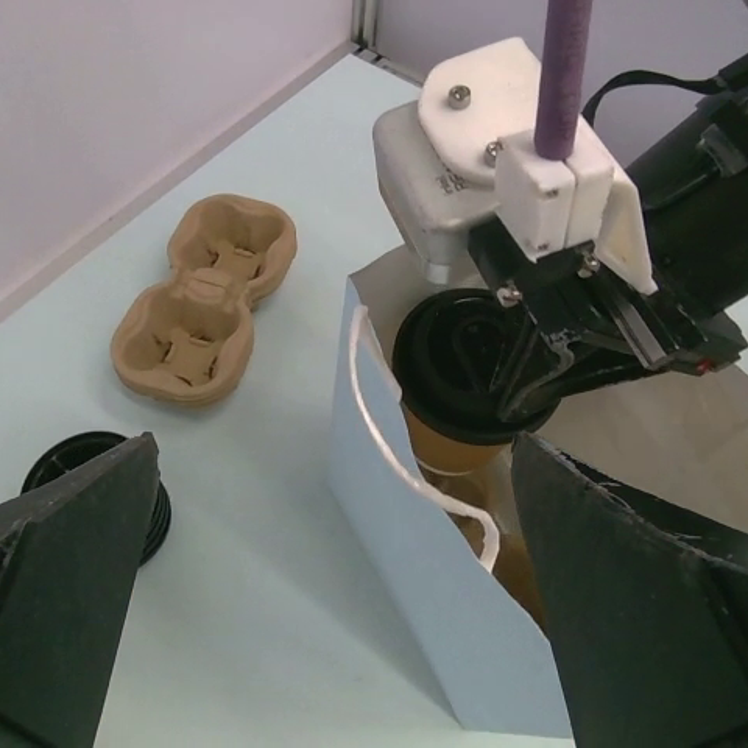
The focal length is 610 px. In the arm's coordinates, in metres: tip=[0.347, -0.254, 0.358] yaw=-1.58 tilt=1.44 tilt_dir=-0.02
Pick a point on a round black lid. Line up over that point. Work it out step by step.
Round black lid: pixel (81, 448)
Where the gripper would land: (324, 651)
Gap right in the picture ≈ -0.171 m
Gap up in the picture ≈ 0.119 m
Picture right, in the arm's axes = (cos(yaw), sin(yaw)) = (cos(-1.58), sin(-1.58)) = (-0.009, -1.000)
Picture up, in the arm's axes = (-sin(yaw), cos(yaw)) = (1.000, -0.009)
Move = gap right × picture right + gap up × picture up = -0.171 × (-0.009, -1.000) + 0.119 × (1.000, -0.009) = (0.121, 0.170) m
Target = tip + move = (0.347, -0.254) + (0.121, 0.170) = (0.468, -0.084) m
Length of the move = √(0.121² + 0.170²) = 0.209 m
Lined up to begin with (within 0.02 m)? 0.209 ≥ 0.02, so no
